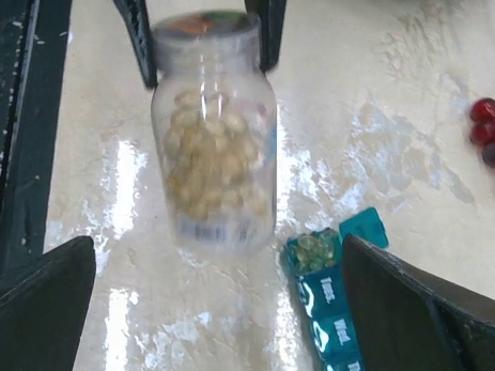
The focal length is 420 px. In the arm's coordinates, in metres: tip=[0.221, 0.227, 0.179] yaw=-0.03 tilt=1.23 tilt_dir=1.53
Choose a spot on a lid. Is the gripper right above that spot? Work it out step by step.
Lid: pixel (209, 32)
Where the gripper would land: (217, 253)
Offset right in the image ≈ -0.003 m
Offset up in the image ≈ 0.064 m
Image right, in the arm's axes = (cos(yaw), sin(yaw)) = (cos(-0.03), sin(-0.03)) = (1.000, -0.030)
Image up, in the arm's axes = (-sin(yaw), cos(yaw)) = (0.030, 1.000)
Move = offset right × image right + offset up × image up = -0.003 × (1.000, -0.030) + 0.064 × (0.030, 1.000) = (-0.001, 0.064) m
Goal = tip + move = (0.221, 0.227) + (-0.001, 0.064) = (0.220, 0.291) m
Distance to move = √((-0.001)² + 0.064²) = 0.064 m
Lined up (within 0.02 m)? 0.064 ≥ 0.02, so no
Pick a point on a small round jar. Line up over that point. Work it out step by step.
Small round jar: pixel (214, 105)
Where the gripper would land: (217, 253)
Offset right in the image ≈ -0.001 m
Offset up in the image ≈ 0.045 m
Image right, in the arm's axes = (cos(yaw), sin(yaw)) = (cos(-0.03), sin(-0.03)) = (1.000, -0.030)
Image up, in the arm's axes = (-sin(yaw), cos(yaw)) = (0.030, 1.000)
Move = offset right × image right + offset up × image up = -0.001 × (1.000, -0.030) + 0.045 × (0.030, 1.000) = (0.000, 0.045) m
Goal = tip + move = (0.221, 0.227) + (0.000, 0.045) = (0.221, 0.272) m
Distance to move = √(0.000² + 0.045²) = 0.045 m
Lined up before the move (within 0.02 m)? 0.045 ≥ 0.02, so no
